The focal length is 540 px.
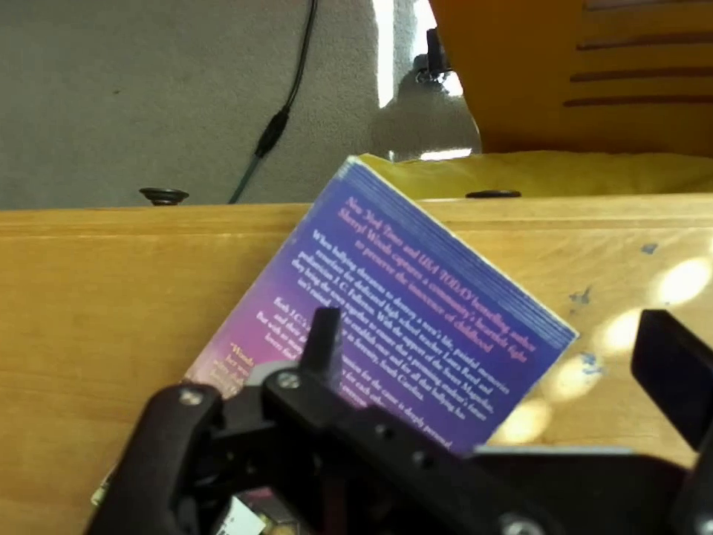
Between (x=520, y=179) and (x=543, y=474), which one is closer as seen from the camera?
(x=543, y=474)

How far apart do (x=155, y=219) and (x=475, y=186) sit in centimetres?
31.0

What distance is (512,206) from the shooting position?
0.734ft

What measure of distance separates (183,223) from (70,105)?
1068mm

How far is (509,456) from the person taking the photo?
9.4 cm

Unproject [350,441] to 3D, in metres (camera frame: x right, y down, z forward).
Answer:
(-0.001, 0.028, 0.089)

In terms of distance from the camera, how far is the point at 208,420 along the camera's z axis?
103 millimetres

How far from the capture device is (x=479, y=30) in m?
0.34

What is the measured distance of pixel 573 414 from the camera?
0.21 metres

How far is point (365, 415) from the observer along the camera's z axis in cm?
9.6

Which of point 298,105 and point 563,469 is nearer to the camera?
point 563,469

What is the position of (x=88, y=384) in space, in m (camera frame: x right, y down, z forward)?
(-0.123, 0.054, 0.258)

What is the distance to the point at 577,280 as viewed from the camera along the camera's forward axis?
212 millimetres

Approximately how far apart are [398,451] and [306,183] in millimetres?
959

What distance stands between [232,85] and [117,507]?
106.8cm

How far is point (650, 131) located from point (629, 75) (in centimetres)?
9.6

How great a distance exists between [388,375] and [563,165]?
0.39 meters

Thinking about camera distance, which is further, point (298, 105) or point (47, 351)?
point (298, 105)

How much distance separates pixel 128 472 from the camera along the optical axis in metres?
0.09

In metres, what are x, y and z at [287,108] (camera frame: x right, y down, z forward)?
(-0.128, -0.298, 1.033)

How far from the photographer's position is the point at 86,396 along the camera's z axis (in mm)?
258

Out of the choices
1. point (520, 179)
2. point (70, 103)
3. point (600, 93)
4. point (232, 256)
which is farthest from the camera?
point (70, 103)

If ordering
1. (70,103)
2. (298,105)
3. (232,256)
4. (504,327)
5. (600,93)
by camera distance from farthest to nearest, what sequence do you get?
(70,103) → (298,105) → (600,93) → (232,256) → (504,327)
